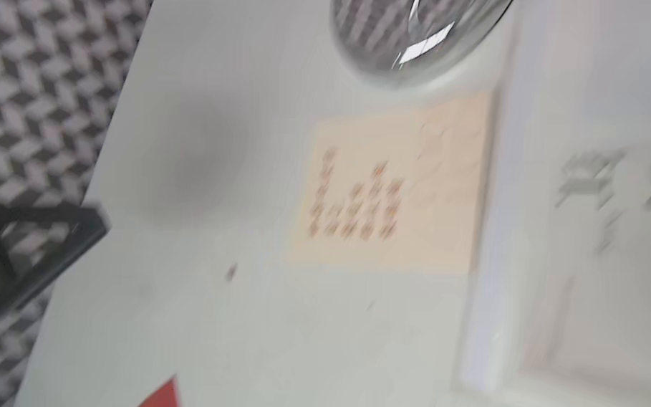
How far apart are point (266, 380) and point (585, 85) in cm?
25.0

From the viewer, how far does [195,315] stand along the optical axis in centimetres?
38.5

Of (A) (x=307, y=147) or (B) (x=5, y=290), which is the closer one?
(B) (x=5, y=290)

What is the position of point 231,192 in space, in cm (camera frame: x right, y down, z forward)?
(-7.7, -0.7, 40.2)

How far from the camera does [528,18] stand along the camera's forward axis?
0.915ft

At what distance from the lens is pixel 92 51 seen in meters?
0.621

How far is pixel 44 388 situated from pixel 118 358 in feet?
0.470

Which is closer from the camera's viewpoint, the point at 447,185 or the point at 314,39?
the point at 447,185

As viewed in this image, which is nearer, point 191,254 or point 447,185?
point 447,185

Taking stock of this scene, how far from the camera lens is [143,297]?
436 mm

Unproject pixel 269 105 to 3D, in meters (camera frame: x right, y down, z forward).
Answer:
(-0.046, -0.074, 0.405)

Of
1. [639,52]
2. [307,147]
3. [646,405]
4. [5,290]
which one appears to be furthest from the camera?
[307,147]

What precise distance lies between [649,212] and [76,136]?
618mm

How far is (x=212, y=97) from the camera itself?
0.466 meters

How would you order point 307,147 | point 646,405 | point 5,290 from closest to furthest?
point 646,405, point 5,290, point 307,147

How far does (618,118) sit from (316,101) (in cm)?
20.5

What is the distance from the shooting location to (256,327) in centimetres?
33.9

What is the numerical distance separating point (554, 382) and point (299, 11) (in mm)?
333

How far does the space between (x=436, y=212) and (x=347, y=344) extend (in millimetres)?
91

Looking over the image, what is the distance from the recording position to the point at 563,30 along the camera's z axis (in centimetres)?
26.3

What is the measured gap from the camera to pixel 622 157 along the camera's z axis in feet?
0.733

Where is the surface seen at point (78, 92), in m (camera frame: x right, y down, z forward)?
(-0.309, -0.127, 0.615)

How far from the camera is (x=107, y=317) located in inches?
18.37
